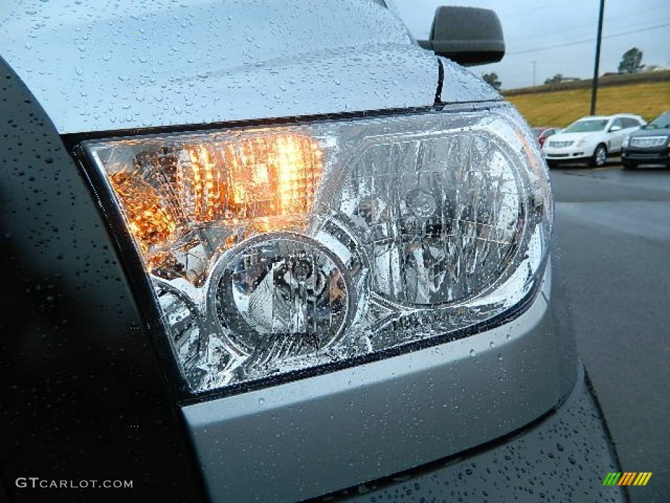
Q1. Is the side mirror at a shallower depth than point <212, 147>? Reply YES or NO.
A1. NO.

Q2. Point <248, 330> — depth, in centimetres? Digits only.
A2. 118.8

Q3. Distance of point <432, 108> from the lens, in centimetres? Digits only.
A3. 124.9

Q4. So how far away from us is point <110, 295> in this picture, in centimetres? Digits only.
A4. 108.8

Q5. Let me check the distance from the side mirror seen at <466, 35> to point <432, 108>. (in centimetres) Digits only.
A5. 112.0

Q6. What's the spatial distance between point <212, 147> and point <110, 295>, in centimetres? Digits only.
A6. 26.3

